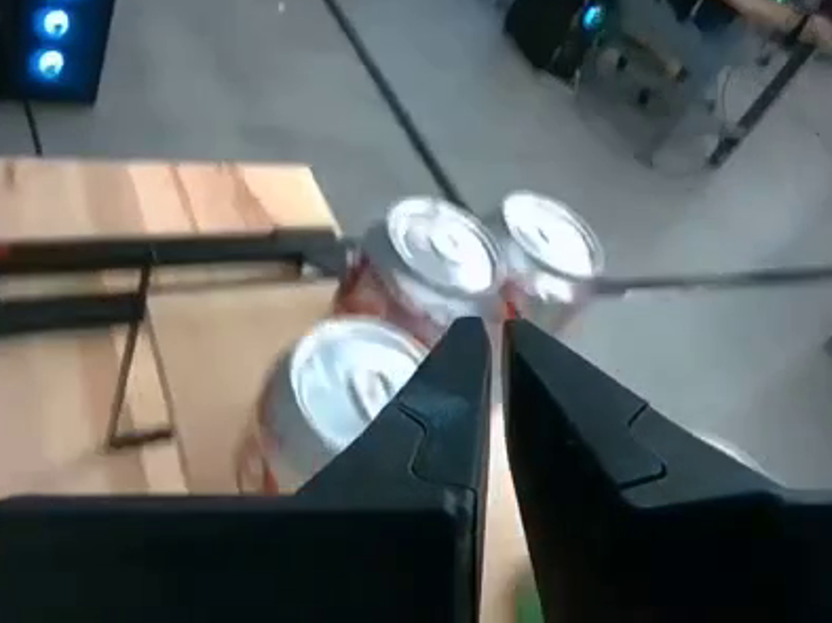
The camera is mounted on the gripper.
Operator: teleop here, will the lid at (440, 235) fit between the pads at 3.7 centimetres open?
Robot: no
